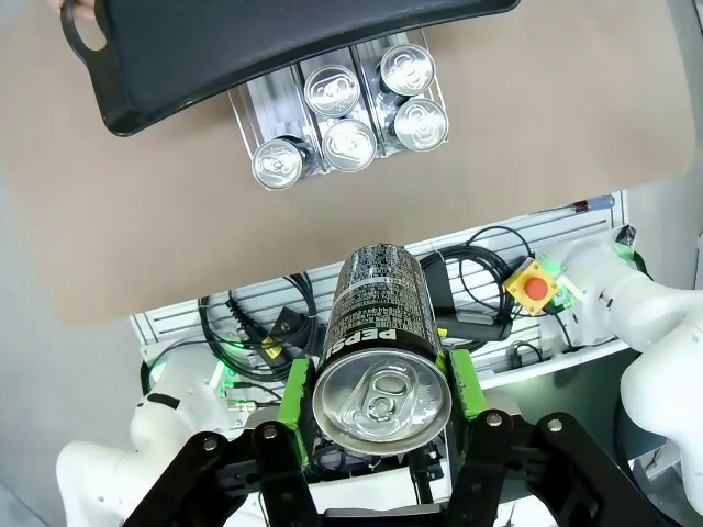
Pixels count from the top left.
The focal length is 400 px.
From the lens, the spot at pixel (15, 243) is about 143.1 cm away.
Of the spot at pixel (66, 107) and the spot at pixel (323, 481), the lower depth value goes to the spot at pixel (66, 107).
The distance between the lens and the spot at pixel (625, 149) is 48.5 cm.
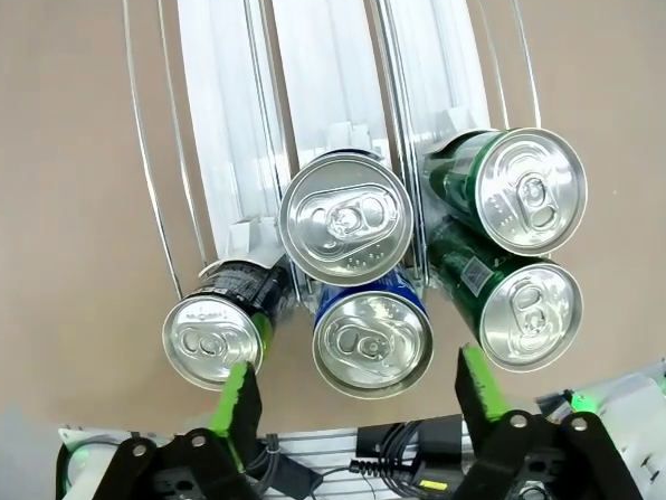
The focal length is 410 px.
From the lens, the spot at pixel (574, 304) is about 15.7 cm away.
Of the spot at pixel (286, 490) and the spot at pixel (301, 143), the lower depth value goes to the spot at pixel (301, 143).
The distance between the lens and the spot at pixel (350, 498) is 53.9 cm.
